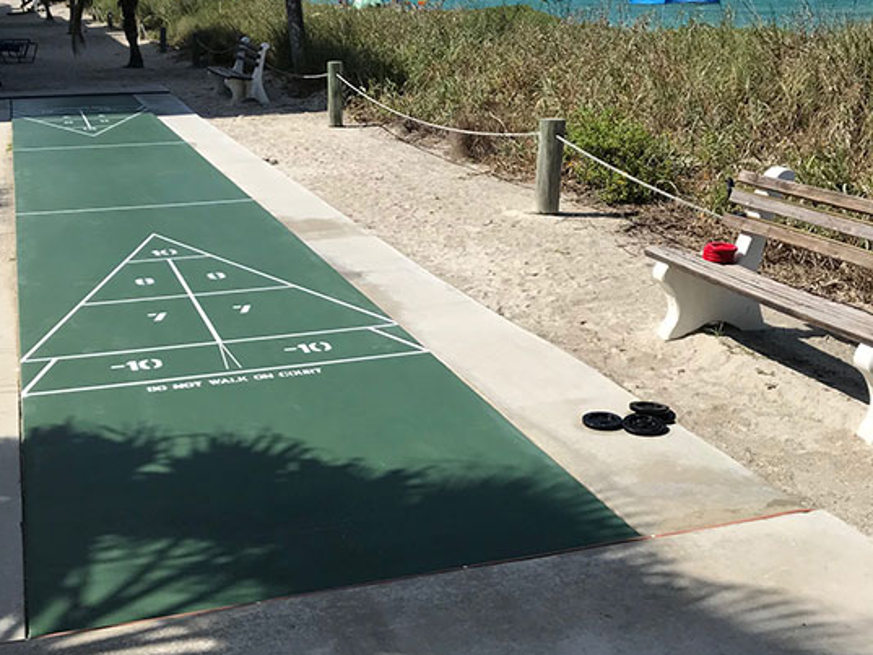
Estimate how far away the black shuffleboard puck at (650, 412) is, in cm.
569.1
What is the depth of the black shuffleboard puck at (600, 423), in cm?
560.9
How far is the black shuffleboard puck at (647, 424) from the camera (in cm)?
556.2
